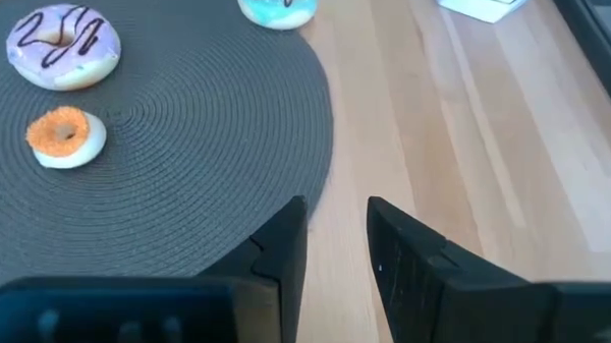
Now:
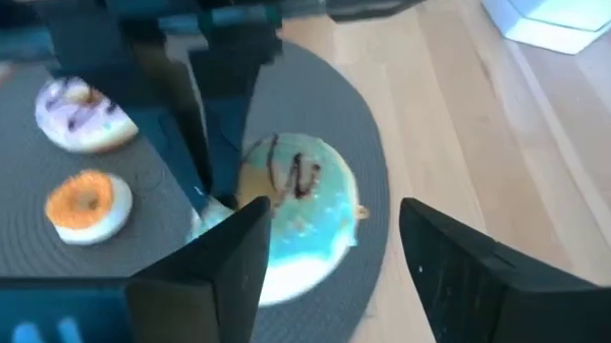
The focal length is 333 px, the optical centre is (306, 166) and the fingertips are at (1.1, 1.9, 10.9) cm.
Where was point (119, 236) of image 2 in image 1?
[95, 162]
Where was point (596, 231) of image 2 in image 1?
[487, 166]
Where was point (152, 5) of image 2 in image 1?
out of view
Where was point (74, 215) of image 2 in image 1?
[54, 144]
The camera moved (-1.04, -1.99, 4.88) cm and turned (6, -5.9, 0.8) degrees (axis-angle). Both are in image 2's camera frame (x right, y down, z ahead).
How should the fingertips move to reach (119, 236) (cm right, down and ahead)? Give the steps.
Match in image 1: (95, 162)
Lens distortion: small
With the camera's turn undone = (95, 162) rotated by (-6, 5.9, -0.8) degrees = (140, 199)
Shift in y = 199 - 236 = -37 px
Pixels from centre = 199 - 166 = 33 px
Depth = (focal length * move down - pixels from centre * move ahead) / shift = (333 * (-1.99) - 33 * 4.88) / (-37) = (-662.67 - 161.04) / (-37) = -823.71 / (-37) = 22.3 cm
Right of the camera ~ -12.7 cm
Down from the camera ~ 4.8 cm
From the fingertips = (right, down, depth) - fingertips = (-12.7, 4.8, 22.3) - (1.1, 1.9, 10.9) = (-13.8, 2.9, 11.4) cm
Between the fingers? no
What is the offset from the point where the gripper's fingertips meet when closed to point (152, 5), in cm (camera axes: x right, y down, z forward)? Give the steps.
Match in image 1: out of view, so can't triangulate
Depth ~ 10.2 cm
Right of the camera = (x - centre x) * depth / focal length = (152 - 306) * 10.2 / 333 = -4.7 cm
Down from the camera = (y - centre y) * depth / focal length = (5 - 166) * 10.2 / 333 = -4.9 cm
From the fingertips = (right, down, depth) - fingertips = (-4.7, -4.9, 10.2) - (1.1, 1.9, 10.9) = (-5.8, -6.8, -0.7) cm
Between the fingers? no
